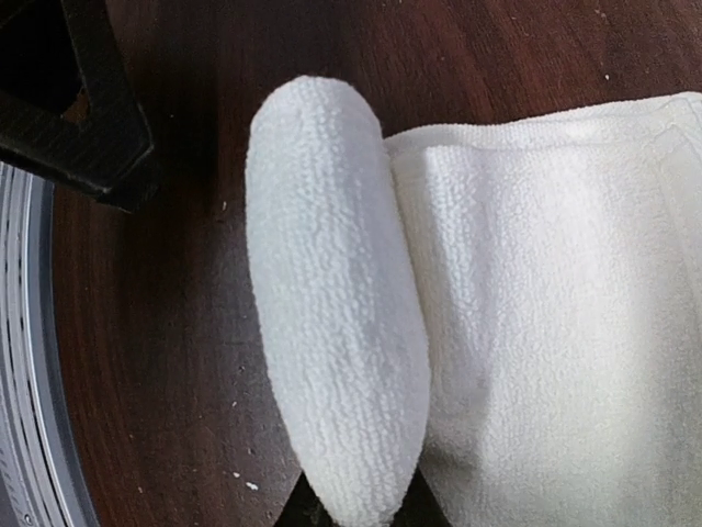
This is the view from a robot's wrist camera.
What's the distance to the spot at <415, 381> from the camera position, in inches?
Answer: around 2.6 in
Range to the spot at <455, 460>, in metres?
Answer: around 0.084 m
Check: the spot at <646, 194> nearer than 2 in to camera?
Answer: no
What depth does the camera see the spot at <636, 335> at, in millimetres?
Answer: around 75 mm
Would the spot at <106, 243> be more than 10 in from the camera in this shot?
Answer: no
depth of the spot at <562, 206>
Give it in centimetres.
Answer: around 8.3 cm
